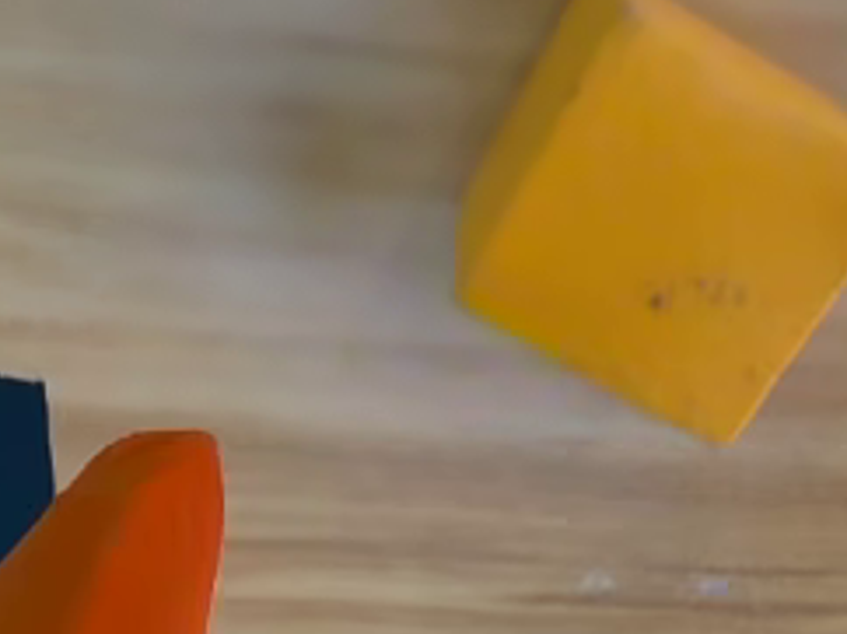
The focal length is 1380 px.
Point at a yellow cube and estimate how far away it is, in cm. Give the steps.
Position in the image: (673, 197)
Edge pixels: (572, 361), (760, 62)
Size in pixels = √((760 - 572)² + (361 - 62)²) = 353 px
True size ≈ 4.0 cm
Distance from the camera = focal length × true size / size in pixels = 1380 × 4.0 / 353 = 15.6 cm
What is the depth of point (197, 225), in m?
0.194
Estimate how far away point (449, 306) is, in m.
0.201
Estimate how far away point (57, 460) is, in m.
0.209
